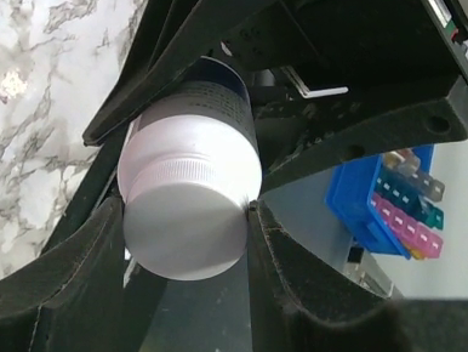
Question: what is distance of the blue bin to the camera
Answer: I'd estimate 79.7 centimetres.

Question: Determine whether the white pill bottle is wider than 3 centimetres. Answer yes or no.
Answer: Yes.

